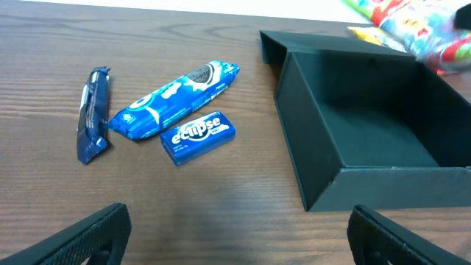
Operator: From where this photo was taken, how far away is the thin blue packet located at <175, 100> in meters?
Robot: 0.279 meters
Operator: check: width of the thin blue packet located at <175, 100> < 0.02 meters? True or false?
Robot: False
